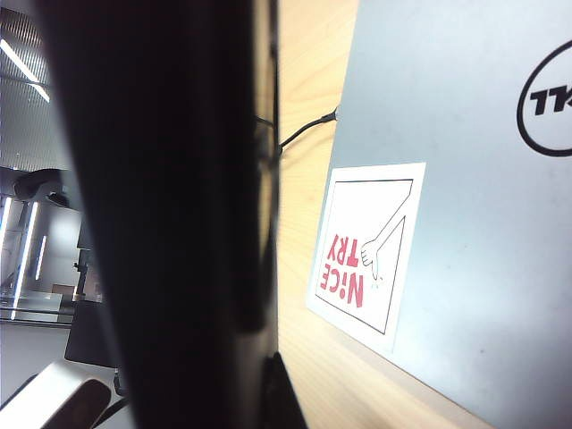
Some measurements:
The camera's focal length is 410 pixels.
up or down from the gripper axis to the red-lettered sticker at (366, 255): down
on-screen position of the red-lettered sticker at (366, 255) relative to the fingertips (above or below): above
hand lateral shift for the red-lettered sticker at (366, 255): 1.9 inches to the right
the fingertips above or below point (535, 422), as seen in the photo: above
